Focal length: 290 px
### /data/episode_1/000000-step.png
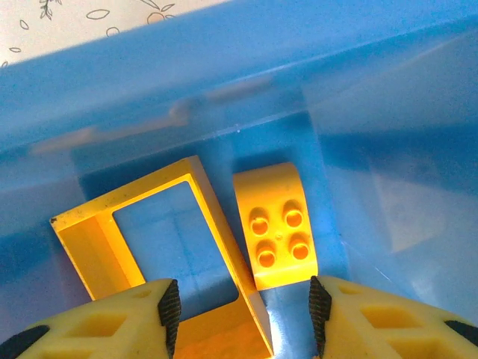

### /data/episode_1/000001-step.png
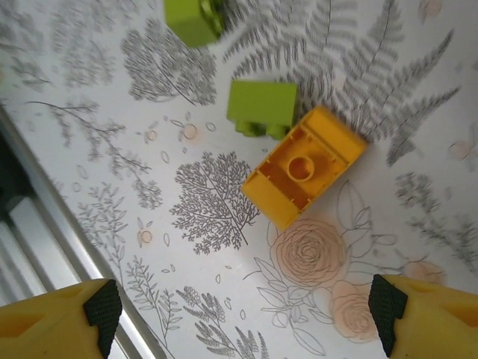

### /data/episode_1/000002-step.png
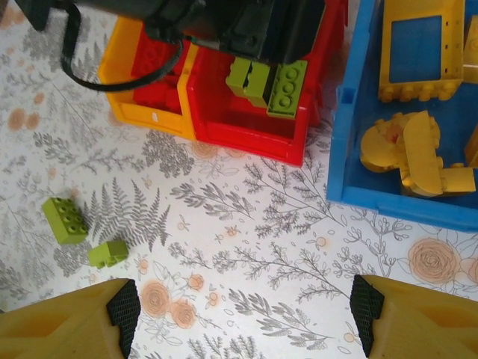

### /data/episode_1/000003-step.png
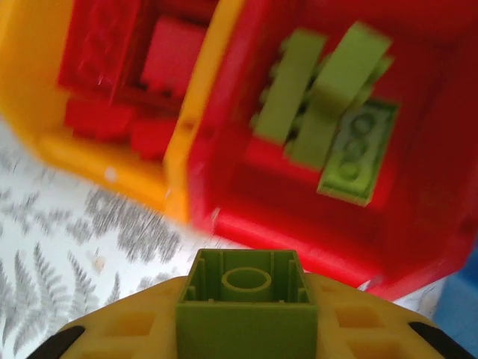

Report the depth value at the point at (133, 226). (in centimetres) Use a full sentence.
The point at (133, 226) is at a depth of 21.9 cm.
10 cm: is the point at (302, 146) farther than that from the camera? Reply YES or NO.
YES
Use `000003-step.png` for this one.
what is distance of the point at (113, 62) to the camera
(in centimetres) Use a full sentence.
Relative to the camera, the point at (113, 62) sits at a depth of 17.6 cm.
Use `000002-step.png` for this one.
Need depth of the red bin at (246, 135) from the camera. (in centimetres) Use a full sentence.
From the look of it, the red bin at (246, 135) is 28.8 cm from the camera.
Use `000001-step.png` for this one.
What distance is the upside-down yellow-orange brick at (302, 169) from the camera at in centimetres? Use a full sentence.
The camera is separated from the upside-down yellow-orange brick at (302, 169) by 14.4 cm.
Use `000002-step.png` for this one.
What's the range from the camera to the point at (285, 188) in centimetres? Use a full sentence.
Measured from the camera, the point at (285, 188) is 31.2 cm away.
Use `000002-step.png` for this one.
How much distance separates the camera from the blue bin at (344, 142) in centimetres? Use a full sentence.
The blue bin at (344, 142) lies at roughly 19.2 cm from the camera.
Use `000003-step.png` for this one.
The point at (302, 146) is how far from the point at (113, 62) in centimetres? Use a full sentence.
From the point at (113, 62) to the point at (302, 146) it is 12.5 cm.
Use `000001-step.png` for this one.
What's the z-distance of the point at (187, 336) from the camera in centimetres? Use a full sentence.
From where the picture was taken, the point at (187, 336) is about 17.9 cm away.
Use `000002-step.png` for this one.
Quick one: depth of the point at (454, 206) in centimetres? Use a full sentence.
The distance from the camera to the point at (454, 206) is 21.2 cm.
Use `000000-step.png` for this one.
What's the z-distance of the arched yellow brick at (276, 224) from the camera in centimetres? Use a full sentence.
The depth at the arched yellow brick at (276, 224) is 13.7 cm.
